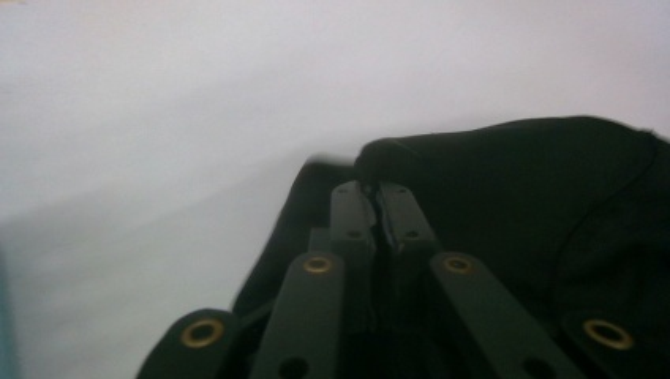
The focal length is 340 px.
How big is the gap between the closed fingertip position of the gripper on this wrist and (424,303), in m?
0.043

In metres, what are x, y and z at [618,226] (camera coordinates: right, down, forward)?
(0.140, 0.018, 0.168)

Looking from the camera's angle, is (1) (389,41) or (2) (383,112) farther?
(1) (389,41)

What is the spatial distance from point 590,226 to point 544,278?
0.041 m

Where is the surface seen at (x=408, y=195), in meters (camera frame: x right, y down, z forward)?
(0.021, 0.002, 0.101)

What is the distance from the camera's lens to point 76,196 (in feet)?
0.480

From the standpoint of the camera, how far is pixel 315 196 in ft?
0.518

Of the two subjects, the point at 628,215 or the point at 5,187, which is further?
the point at 628,215

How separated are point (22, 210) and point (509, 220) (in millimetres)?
214

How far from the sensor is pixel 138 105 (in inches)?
6.75

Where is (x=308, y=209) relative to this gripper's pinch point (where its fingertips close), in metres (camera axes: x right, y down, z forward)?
(-0.021, 0.001, 0.039)

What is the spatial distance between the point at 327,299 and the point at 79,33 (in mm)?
210

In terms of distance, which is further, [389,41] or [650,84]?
[650,84]

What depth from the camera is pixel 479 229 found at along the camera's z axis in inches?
6.35

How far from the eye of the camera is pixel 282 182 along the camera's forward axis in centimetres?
16.7

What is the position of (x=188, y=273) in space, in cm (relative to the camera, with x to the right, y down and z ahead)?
(-6.0, 3.5, 14.1)

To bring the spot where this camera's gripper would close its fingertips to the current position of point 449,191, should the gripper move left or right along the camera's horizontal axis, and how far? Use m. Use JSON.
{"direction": "right", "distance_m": 0.045}

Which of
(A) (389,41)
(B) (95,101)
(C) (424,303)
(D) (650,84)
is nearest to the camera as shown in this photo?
(C) (424,303)

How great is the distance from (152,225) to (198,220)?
0.019 m

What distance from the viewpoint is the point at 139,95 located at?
0.571ft

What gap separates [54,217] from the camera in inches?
5.56

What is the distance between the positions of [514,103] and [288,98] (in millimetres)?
147

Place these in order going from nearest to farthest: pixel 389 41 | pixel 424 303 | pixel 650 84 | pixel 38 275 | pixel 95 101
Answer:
pixel 424 303
pixel 38 275
pixel 95 101
pixel 389 41
pixel 650 84

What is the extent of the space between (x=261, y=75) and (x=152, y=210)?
95 mm

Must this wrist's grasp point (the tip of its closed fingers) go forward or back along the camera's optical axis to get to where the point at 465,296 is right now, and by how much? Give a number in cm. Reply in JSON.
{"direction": "back", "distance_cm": 5.1}

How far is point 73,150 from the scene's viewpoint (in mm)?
155

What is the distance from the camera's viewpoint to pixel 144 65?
0.183 metres
